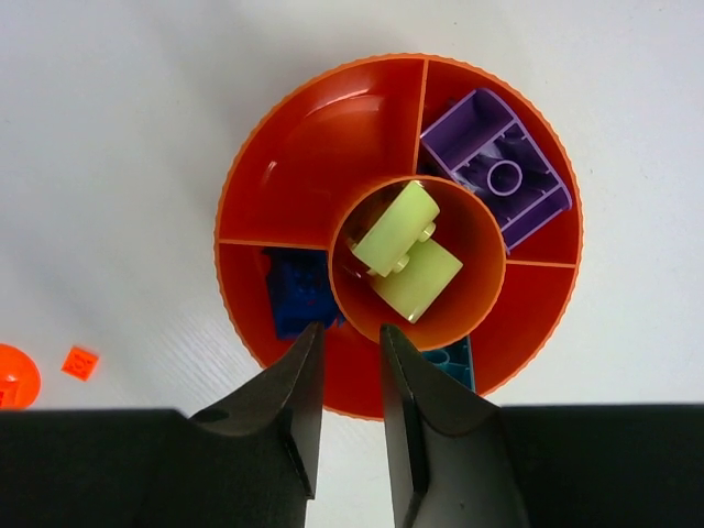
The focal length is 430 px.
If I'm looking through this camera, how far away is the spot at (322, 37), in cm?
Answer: Roughly 23.8 centimeters
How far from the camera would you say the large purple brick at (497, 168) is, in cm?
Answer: Roughly 16.7 centimeters
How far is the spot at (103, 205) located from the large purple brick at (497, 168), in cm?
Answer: Roughly 21.6 centimeters
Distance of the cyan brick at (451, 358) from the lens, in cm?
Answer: Roughly 18.5 centimeters
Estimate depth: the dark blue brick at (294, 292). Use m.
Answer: Roughly 0.211 meters
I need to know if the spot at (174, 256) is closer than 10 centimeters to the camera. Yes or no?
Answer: No
